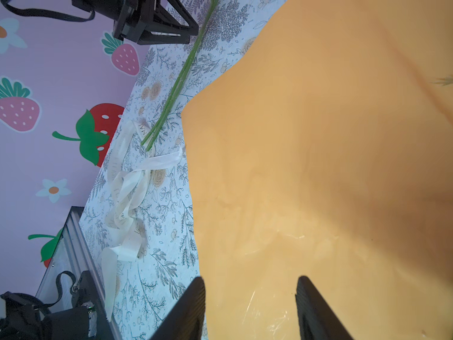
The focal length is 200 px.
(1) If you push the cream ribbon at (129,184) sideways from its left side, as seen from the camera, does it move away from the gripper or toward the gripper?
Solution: toward the gripper
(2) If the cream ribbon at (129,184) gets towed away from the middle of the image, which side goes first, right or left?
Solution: left
